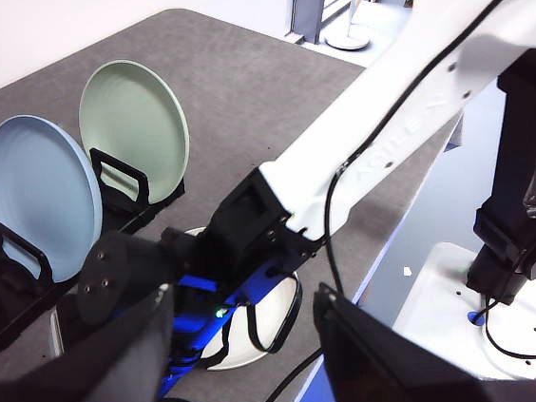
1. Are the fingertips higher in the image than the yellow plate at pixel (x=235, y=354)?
Yes.
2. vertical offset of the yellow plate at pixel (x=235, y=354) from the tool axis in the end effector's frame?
25.1 centimetres down.
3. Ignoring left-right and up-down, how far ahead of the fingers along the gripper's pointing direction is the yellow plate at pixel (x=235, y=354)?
28.5 centimetres.
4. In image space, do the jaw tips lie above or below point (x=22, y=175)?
Below.
